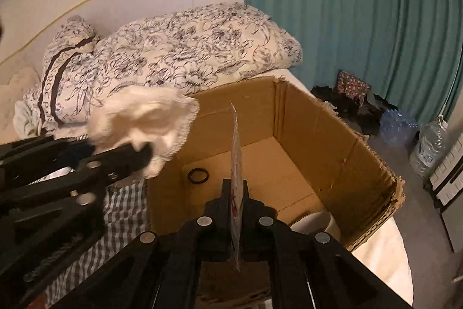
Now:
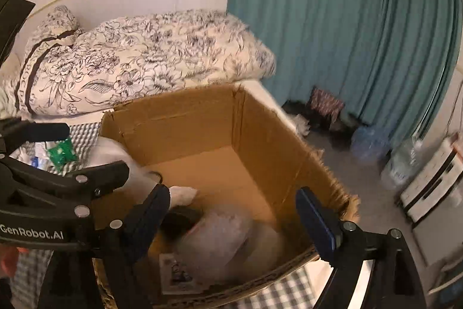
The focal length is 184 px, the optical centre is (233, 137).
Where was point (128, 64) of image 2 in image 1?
[156, 64]
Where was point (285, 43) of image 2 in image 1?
[306, 30]
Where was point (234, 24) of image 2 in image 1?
[256, 15]
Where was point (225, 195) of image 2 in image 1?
[272, 186]
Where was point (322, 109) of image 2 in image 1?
[349, 93]
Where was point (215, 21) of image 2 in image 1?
[237, 13]
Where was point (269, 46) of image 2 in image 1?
[292, 34]
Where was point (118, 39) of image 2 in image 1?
[141, 40]
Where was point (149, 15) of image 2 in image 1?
[169, 14]
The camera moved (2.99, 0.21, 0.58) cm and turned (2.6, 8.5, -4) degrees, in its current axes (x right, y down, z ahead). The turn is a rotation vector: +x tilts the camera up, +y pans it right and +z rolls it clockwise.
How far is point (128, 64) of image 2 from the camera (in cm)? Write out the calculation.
Same point in image 1: (156, 64)
Lens distortion: too large to triangulate
Depth ≈ 49.1 cm
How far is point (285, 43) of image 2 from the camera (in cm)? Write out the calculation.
Same point in image 1: (306, 30)
Lens distortion: too large to triangulate
Depth ≈ 127.8 cm
